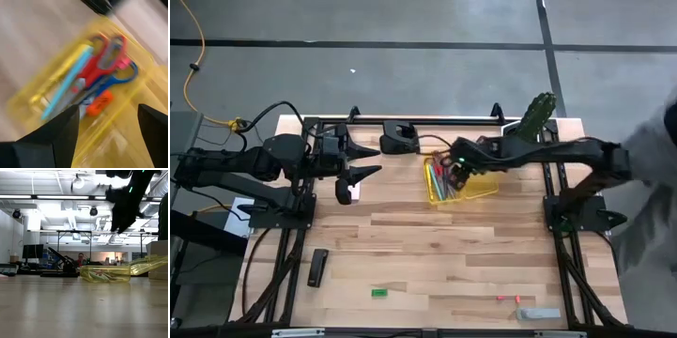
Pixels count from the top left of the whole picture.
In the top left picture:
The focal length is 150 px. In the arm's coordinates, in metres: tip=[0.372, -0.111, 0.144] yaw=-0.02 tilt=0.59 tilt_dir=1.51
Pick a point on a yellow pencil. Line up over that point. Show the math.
Yellow pencil: at (56, 76)
Going straight down, the gripper lands at: (99, 114)
Gap right in the image ≈ -0.074 m
Gap up in the image ≈ 0.062 m
Image right, in the arm's axes = (cos(yaw), sin(yaw)) = (cos(-0.02), sin(-0.02)) = (1.000, -0.020)
Image up, in the arm's axes = (-sin(yaw), cos(yaw)) = (0.020, 1.000)
Move = gap right * image right + gap up * image up = -0.074 * (1.000, -0.020) + 0.062 * (0.020, 1.000) = (-0.073, 0.063) m
Target = tip + move = (0.372, -0.111) + (-0.073, 0.063) = (0.299, -0.048) m
Length of the move = sqrt((-0.073)^2 + 0.063^2) = 0.096 m
Lined up before the move (within 0.02 m)? 0.096 >= 0.02, so no
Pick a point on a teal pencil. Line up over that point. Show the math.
Teal pencil: at (68, 80)
Going straight down, the gripper lands at: (99, 114)
Gap right in the image ≈ -0.052 m
Gap up in the image ≈ 0.055 m
Image right, in the arm's axes = (cos(yaw), sin(yaw)) = (cos(-0.02), sin(-0.02)) = (1.000, -0.020)
Image up, in the arm's axes = (-sin(yaw), cos(yaw)) = (0.020, 1.000)
Move = gap right * image right + gap up * image up = -0.052 * (1.000, -0.020) + 0.055 * (0.020, 1.000) = (-0.051, 0.056) m
Target = tip + move = (0.372, -0.111) + (-0.051, 0.056) = (0.321, -0.055) m
Length of the move = sqrt((-0.051)^2 + 0.056^2) = 0.076 m
Lined up before the move (within 0.02 m)? 0.076 >= 0.02, so no
